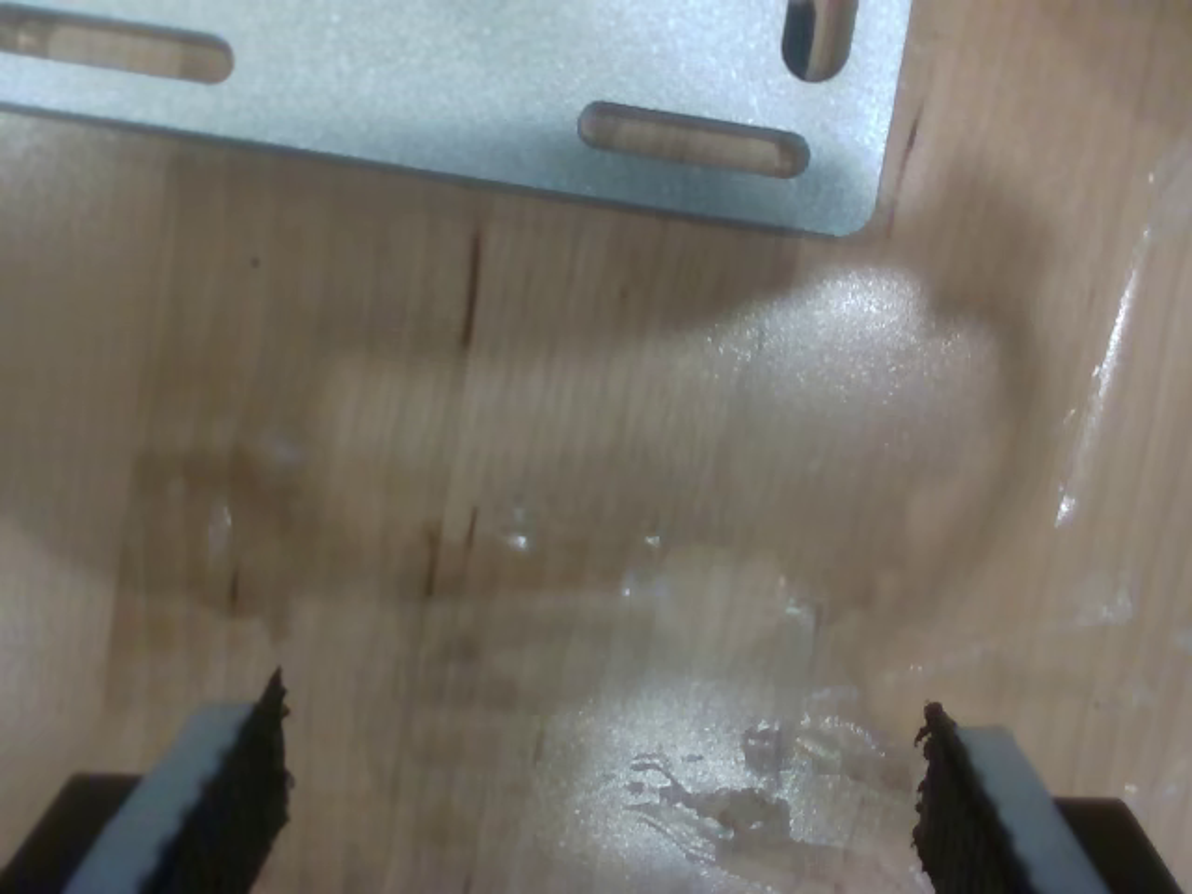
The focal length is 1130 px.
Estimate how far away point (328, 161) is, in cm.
15.5
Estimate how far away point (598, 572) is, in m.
0.168
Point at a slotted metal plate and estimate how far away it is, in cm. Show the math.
Pixel: (468, 95)
Opposite edges: (88, 117), (891, 117)
Apparent size = 891 − 88 = 803 px
True size ≈ 10.6 cm
Distance from the camera = focal length × true size / apparent size = 1130 × 10.6 / 803 = 14.9 cm
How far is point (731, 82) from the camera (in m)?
0.153
